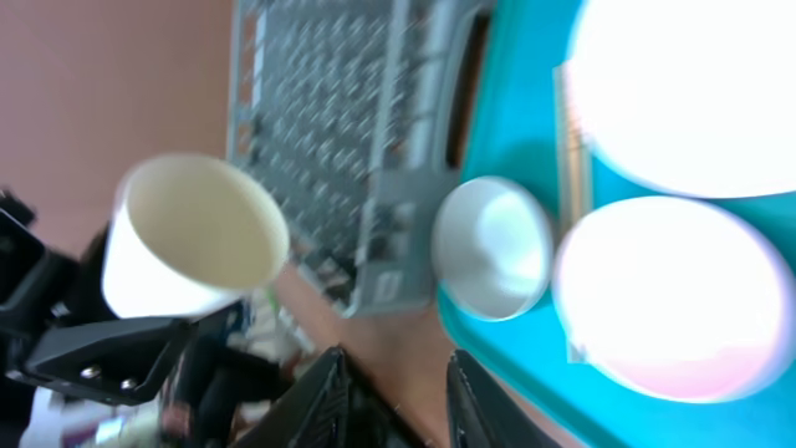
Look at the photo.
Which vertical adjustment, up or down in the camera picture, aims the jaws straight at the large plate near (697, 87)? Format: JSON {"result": "up"}
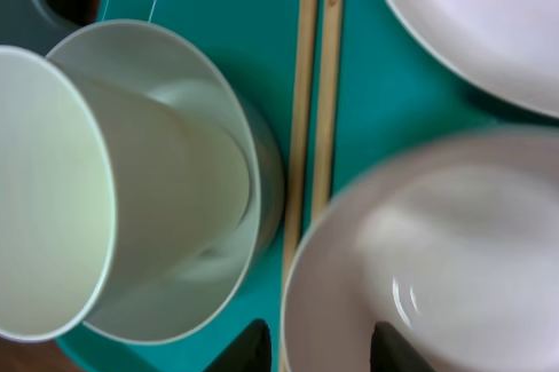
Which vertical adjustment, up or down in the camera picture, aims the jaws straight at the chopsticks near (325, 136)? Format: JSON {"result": "up"}
